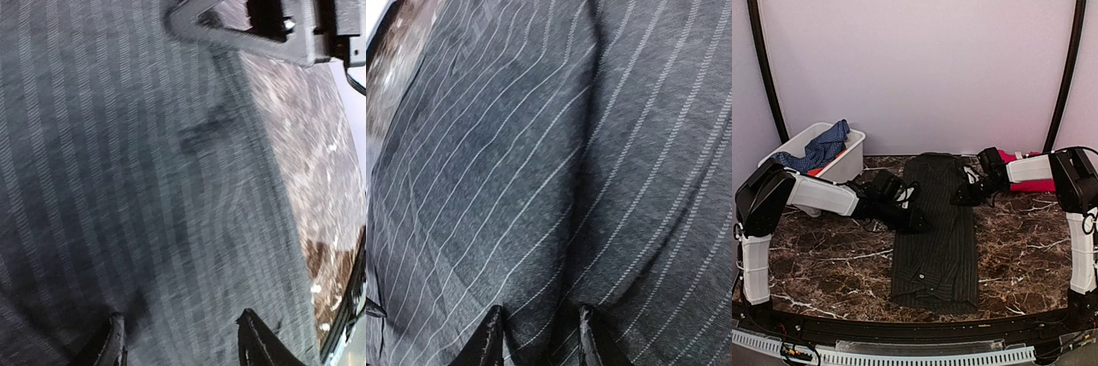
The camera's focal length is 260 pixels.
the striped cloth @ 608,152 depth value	9.4 cm.
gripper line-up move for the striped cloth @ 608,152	2.5 cm to the right and 5.7 cm up.
